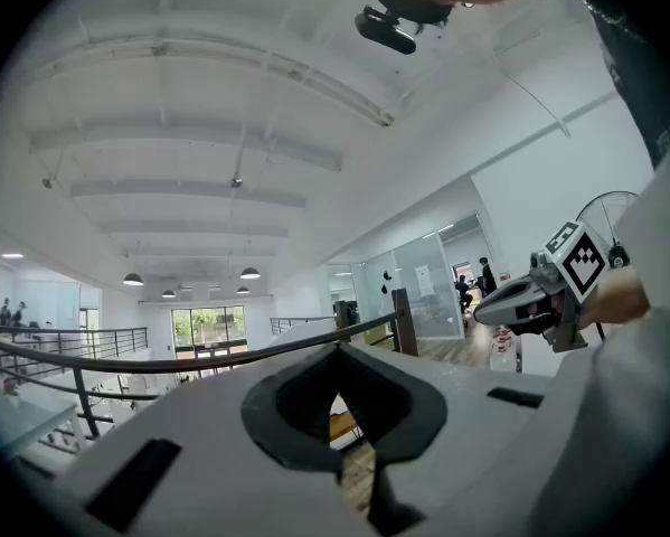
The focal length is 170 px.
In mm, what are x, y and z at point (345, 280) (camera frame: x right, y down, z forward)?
(322, 378, 5389)

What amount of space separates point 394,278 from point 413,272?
0.601 metres

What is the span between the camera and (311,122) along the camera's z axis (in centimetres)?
202.7

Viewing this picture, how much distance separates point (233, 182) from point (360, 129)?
2127mm

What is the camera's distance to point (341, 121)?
2.064 meters

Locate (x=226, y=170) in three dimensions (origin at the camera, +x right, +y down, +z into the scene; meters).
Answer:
(-2.082, -1.863, 2.615)

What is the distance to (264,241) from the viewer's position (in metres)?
5.476

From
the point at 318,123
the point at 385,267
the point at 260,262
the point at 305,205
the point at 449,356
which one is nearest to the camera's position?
the point at 318,123

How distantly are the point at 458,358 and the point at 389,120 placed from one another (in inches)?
149.95

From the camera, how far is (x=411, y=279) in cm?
411.0

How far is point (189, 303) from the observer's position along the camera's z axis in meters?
5.518

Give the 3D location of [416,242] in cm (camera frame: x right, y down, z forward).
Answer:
(202.8, -64.4, 393.1)

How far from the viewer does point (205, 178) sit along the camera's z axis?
261.2 cm

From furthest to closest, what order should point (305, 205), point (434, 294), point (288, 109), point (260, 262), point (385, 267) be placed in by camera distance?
point (260, 262) > point (385, 267) > point (305, 205) > point (434, 294) > point (288, 109)

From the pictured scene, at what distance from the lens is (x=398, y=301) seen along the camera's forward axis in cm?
210.5

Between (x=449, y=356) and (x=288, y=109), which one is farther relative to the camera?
(x=449, y=356)

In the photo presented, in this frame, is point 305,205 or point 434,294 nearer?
point 434,294

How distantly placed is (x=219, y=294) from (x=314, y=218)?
5270 millimetres

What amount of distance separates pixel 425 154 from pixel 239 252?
19.925ft

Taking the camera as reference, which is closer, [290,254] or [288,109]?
[288,109]

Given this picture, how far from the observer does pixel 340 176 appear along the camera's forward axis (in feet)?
9.699

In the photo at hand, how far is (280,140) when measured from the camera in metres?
2.232

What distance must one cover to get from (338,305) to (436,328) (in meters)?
2.470
